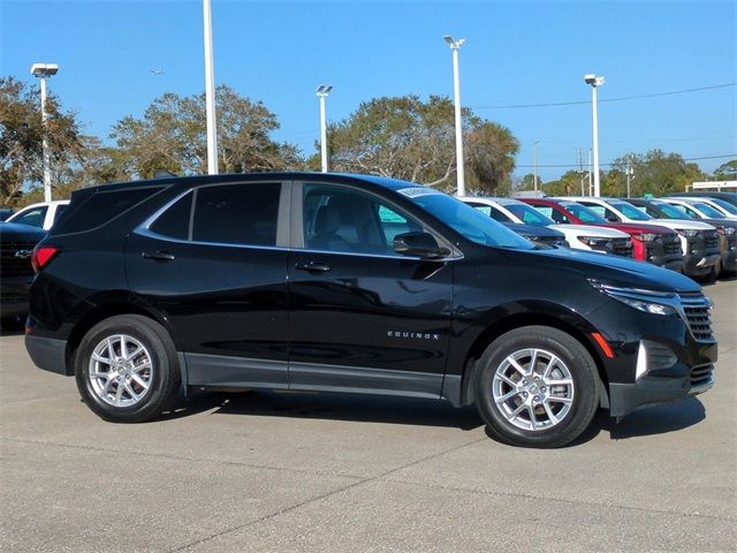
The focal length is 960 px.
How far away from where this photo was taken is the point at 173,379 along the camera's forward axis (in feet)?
24.0

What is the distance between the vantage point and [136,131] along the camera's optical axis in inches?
1854

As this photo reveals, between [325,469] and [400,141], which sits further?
[400,141]

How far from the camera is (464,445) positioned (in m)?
6.63

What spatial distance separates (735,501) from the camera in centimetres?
526

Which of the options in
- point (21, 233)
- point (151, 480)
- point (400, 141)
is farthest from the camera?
point (400, 141)

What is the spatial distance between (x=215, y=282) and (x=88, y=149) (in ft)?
125

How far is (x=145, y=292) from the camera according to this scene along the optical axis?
732 centimetres

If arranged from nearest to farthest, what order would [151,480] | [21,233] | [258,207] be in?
[151,480]
[258,207]
[21,233]

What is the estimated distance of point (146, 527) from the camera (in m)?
4.98

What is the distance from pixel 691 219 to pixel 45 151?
879 inches

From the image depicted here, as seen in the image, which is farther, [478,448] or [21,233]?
[21,233]

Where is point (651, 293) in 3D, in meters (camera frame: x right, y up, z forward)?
(1.88, -0.11, 6.39)

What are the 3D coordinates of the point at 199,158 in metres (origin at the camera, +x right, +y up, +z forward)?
(-8.28, 5.80, 47.25)

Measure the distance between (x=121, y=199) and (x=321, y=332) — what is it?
6.94ft

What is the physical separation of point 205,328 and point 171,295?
1.23 feet

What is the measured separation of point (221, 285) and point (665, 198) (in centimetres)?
2155

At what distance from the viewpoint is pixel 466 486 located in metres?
5.61

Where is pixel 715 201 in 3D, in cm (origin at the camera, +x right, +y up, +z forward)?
(977, 212, 2706)

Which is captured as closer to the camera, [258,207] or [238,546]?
[238,546]

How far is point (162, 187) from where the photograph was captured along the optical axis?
25.2ft

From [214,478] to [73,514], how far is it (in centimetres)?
93

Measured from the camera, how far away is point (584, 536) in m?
4.73
